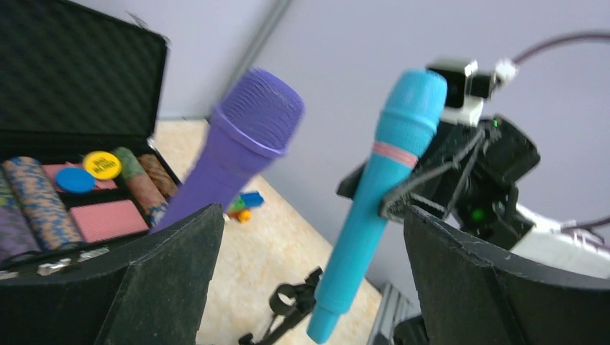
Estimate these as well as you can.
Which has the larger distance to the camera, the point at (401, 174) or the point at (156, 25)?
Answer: The point at (156, 25)
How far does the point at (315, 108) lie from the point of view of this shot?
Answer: Approx. 86.8 cm
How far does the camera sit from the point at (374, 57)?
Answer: Approx. 78.8 cm
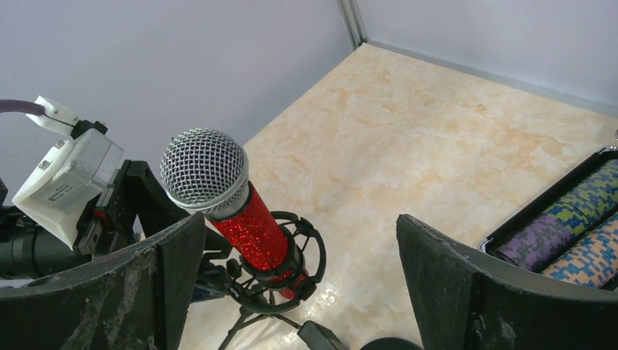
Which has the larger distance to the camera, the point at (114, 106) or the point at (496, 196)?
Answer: The point at (114, 106)
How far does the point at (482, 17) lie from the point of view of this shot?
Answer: Approx. 51.4 cm
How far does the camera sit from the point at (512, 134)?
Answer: Approx. 46.6 cm
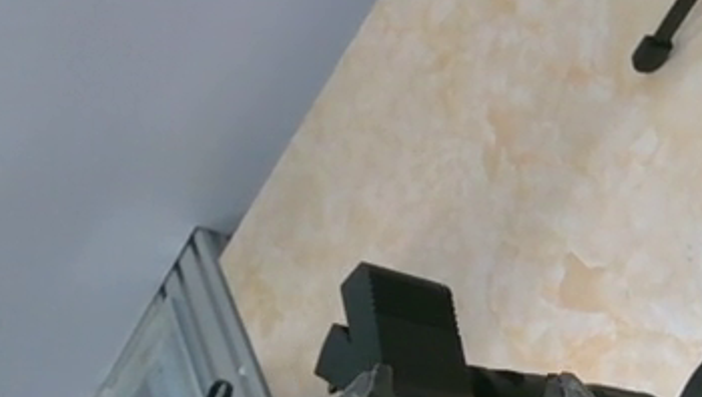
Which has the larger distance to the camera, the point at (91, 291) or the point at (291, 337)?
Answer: The point at (91, 291)
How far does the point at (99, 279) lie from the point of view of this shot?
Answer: Approx. 81.1 cm
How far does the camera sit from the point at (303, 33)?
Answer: Approx. 73.9 cm
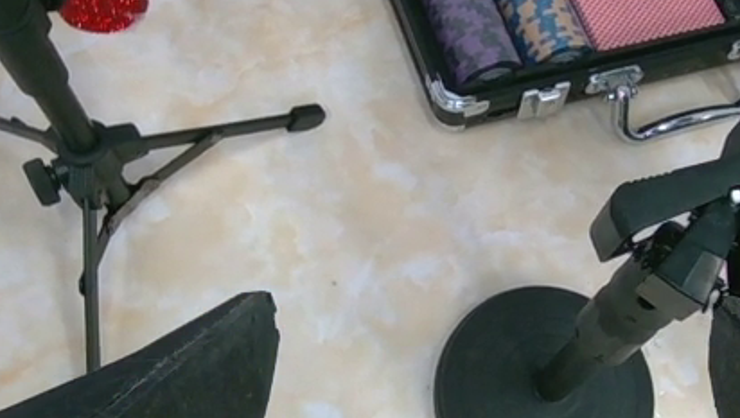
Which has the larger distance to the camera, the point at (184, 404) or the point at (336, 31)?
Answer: The point at (336, 31)
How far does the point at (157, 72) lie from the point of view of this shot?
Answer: Approx. 46.3 cm
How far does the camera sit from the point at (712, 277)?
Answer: Approx. 17.6 cm
